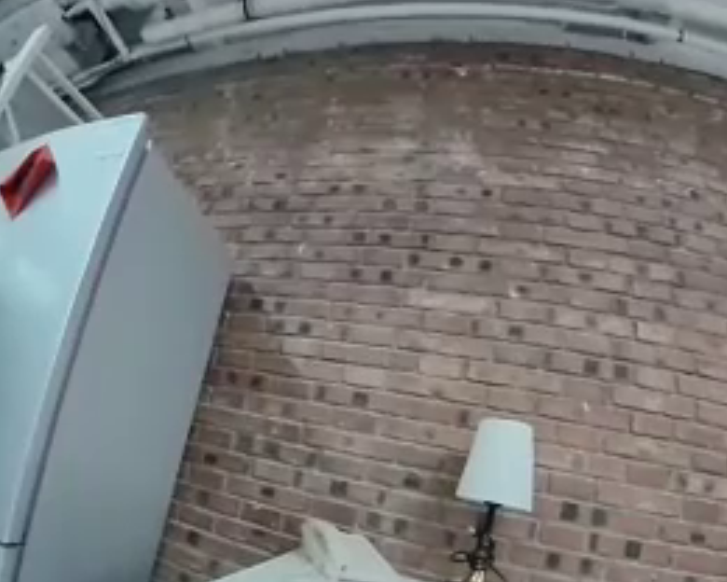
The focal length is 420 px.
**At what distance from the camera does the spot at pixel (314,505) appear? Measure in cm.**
It's 94.9 cm away.

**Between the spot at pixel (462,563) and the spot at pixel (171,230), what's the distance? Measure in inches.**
I get 39.5 in.

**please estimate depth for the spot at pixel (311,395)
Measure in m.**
About 1.079 m from the camera.

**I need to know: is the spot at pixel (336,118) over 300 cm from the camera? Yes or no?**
No.

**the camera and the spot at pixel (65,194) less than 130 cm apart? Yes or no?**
Yes.

